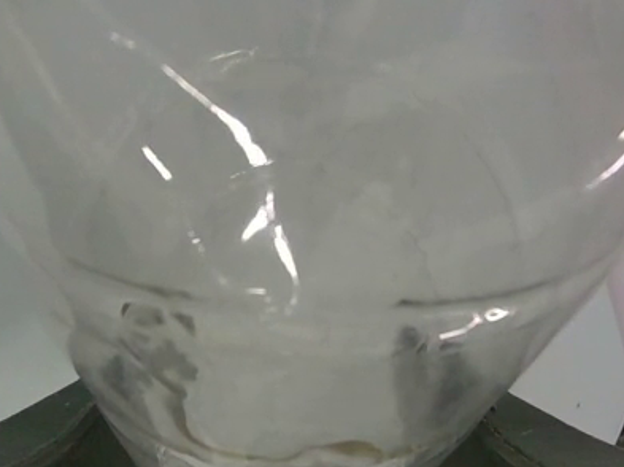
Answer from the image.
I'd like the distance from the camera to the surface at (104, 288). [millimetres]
258 millimetres
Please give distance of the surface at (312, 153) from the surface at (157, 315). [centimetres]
12.8 centimetres
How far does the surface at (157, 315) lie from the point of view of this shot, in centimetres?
26.7 centimetres
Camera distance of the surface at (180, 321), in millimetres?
272 millimetres
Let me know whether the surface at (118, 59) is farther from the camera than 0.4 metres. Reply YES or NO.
NO
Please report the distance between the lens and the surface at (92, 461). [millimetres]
86 millimetres
